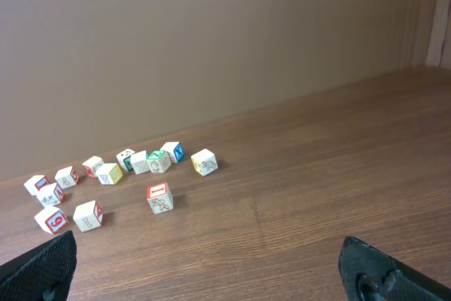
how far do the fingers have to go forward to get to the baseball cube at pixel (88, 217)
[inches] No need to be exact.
About 10 inches

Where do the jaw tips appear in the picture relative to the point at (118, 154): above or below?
Below

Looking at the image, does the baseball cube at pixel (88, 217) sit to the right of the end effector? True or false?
False

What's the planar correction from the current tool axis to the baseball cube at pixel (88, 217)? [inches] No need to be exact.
Left: 7 inches / down: 7 inches

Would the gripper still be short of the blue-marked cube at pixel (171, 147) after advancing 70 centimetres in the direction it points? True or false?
False

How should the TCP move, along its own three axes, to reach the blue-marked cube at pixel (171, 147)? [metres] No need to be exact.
Left: 0.07 metres / down: 0.14 metres / forward: 0.39 metres

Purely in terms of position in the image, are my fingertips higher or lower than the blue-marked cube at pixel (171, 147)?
Lower

